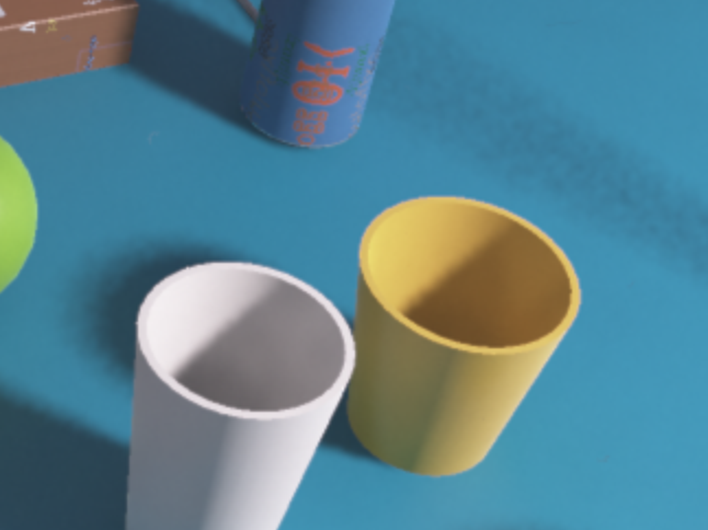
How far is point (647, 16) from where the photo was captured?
1.079 m

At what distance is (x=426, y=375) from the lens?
779 millimetres

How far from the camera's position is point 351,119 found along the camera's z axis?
94.4cm

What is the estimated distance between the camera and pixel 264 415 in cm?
69.5

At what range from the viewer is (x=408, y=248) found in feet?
2.709

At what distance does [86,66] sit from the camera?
0.952 meters

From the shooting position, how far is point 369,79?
3.072 feet
